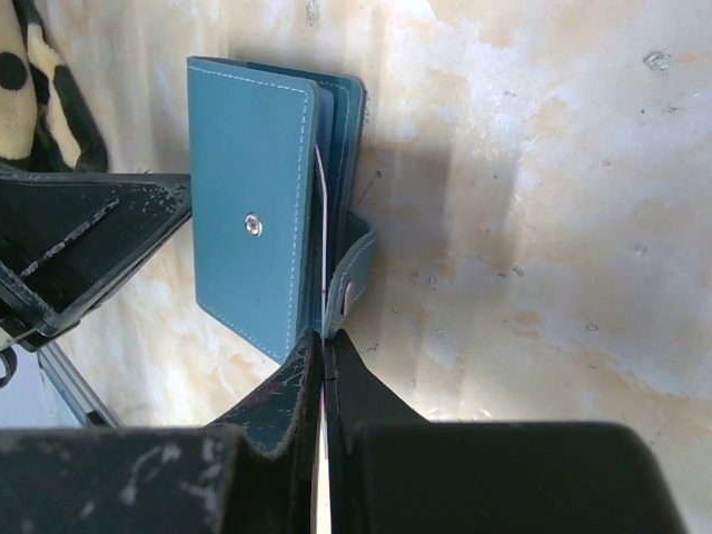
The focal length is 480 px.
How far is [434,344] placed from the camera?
15.4 centimetres

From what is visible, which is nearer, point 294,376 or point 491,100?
point 294,376

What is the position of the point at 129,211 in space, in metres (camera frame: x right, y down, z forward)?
(-0.096, -0.023, 0.200)

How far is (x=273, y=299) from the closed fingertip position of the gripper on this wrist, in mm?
33

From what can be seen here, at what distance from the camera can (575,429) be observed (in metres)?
0.035

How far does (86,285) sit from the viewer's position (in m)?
0.195

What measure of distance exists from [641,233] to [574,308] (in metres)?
0.024

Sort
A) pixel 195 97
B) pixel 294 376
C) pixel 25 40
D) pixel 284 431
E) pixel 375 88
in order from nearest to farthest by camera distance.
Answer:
pixel 284 431, pixel 294 376, pixel 375 88, pixel 195 97, pixel 25 40

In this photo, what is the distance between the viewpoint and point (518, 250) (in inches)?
4.99

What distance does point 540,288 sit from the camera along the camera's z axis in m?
0.125

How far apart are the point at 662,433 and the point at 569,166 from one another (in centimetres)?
6.6

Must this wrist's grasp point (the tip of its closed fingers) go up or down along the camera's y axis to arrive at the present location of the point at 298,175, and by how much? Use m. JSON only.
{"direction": "up", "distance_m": 0.050}

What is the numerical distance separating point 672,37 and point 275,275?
126 mm

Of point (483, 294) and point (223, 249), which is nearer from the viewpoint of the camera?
point (483, 294)

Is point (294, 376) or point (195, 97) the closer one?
point (294, 376)

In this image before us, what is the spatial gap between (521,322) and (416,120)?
0.208 feet

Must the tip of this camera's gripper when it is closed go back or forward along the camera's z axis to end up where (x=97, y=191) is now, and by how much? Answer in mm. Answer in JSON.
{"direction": "forward", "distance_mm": 48}

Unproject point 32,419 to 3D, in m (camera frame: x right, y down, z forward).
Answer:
(-0.452, 0.214, 0.650)

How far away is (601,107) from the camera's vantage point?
0.106m

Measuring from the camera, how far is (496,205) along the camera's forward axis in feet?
0.420

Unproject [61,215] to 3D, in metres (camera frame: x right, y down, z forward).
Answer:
(-0.121, -0.021, 0.193)

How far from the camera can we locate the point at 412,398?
0.166m

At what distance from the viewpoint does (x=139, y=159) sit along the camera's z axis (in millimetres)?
272

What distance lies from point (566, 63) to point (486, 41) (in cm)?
2.1

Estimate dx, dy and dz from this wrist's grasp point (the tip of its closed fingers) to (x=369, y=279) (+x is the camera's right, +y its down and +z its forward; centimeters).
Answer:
(1.3, -1.7, 1.5)

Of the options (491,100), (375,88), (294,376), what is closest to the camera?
(294,376)

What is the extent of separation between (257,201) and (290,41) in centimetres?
5.7
